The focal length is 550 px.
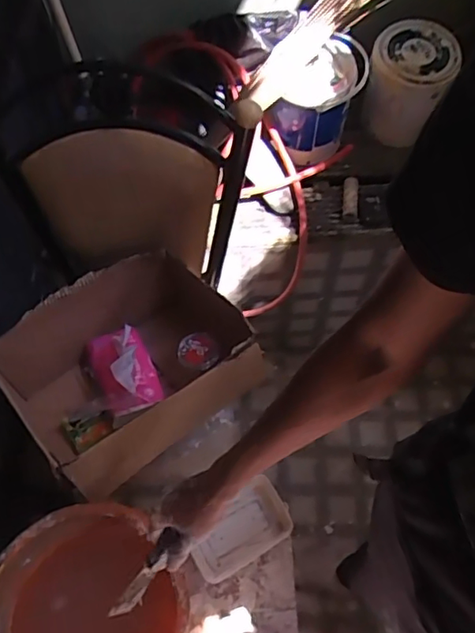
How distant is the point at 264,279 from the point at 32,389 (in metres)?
0.545

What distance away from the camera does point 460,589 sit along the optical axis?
1.437 ft

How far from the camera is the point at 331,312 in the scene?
1.408 m

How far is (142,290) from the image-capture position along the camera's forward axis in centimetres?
99.0

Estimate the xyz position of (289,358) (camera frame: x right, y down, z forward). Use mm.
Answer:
(156, 125, 1619)

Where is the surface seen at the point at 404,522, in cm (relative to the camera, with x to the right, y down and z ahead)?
(15.8, 19.5, 51.0)

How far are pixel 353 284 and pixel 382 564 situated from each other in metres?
0.774

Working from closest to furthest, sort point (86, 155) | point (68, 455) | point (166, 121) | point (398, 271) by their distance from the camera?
point (398, 271), point (86, 155), point (68, 455), point (166, 121)

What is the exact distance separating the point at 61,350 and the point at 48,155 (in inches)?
13.29

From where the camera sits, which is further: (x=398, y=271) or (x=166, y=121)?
(x=166, y=121)

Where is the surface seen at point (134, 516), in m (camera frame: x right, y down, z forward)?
(-0.145, 0.283, 0.783)

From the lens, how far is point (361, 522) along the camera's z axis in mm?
1365

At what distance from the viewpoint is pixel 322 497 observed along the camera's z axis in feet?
4.510

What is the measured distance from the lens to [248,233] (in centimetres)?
115.2

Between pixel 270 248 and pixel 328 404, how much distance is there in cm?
66.3

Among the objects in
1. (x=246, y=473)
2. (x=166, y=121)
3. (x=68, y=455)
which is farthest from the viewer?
(x=166, y=121)

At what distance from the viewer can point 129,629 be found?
836 mm

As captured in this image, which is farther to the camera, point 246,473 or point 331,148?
point 331,148

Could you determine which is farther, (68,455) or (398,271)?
(68,455)

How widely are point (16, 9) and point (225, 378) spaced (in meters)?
0.746

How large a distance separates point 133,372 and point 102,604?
1.190ft

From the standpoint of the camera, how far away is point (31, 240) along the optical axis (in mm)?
1056

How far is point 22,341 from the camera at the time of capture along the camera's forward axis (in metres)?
0.917
